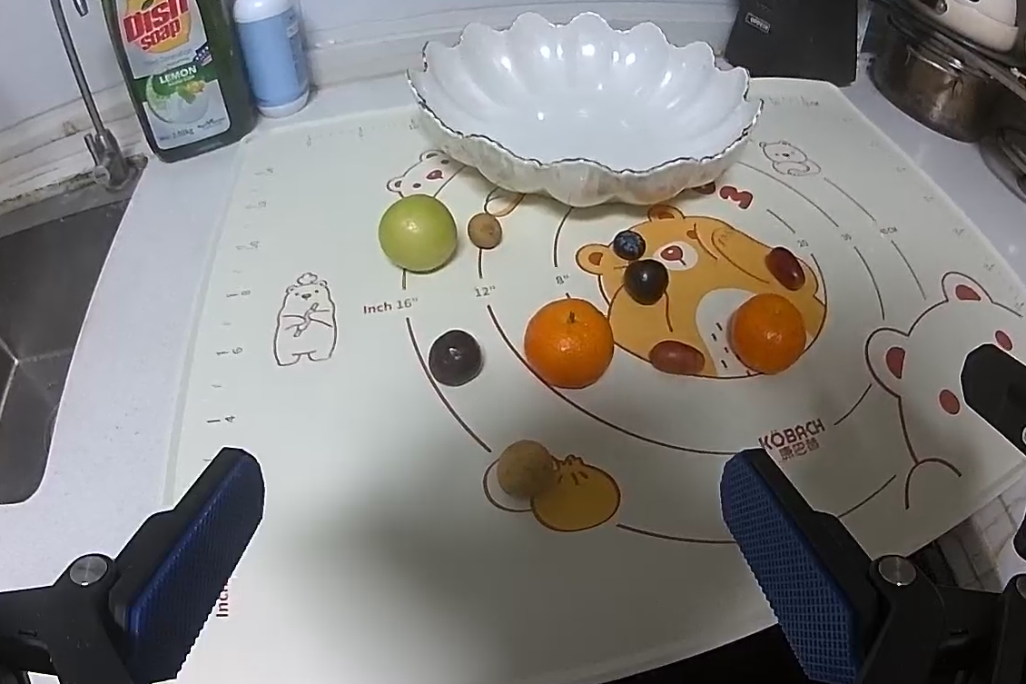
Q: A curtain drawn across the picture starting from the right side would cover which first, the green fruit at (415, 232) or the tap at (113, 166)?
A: The green fruit
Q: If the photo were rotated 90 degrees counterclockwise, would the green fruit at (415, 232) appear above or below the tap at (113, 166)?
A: Above
